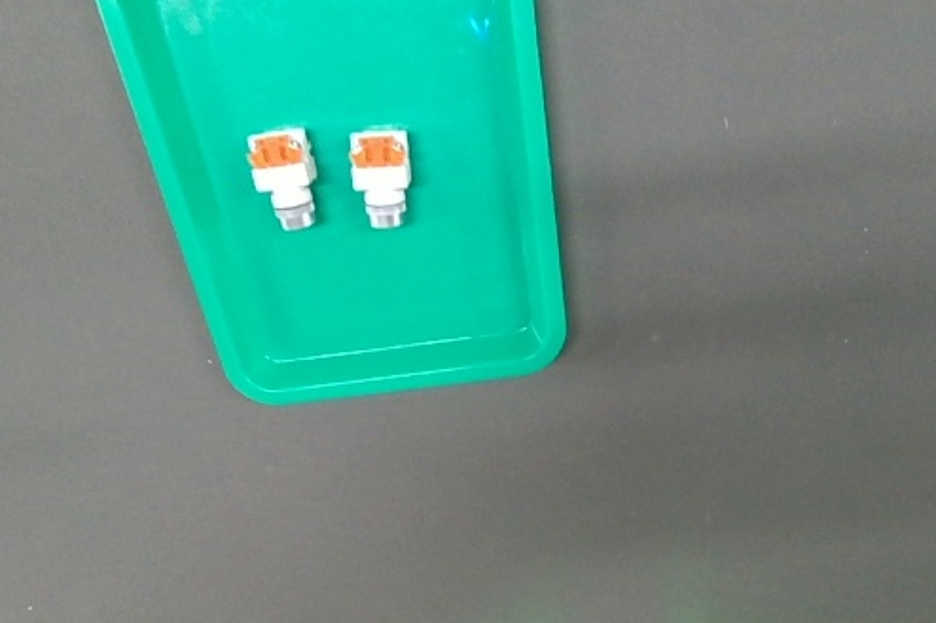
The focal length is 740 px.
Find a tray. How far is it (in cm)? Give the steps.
Pixel: (237, 44)
Edges: (160, 180), (546, 140)
Size in pixels = sqrt((546 - 160)**2 + (180 - 140)**2) = 388 px
Actual size ~ 26.1 cm
Depth = focal length * actual size / size in pixels = 740 * 26.1 / 388 = 49.8 cm
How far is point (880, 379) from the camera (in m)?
0.58
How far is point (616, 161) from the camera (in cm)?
50.8
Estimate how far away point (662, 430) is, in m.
0.61
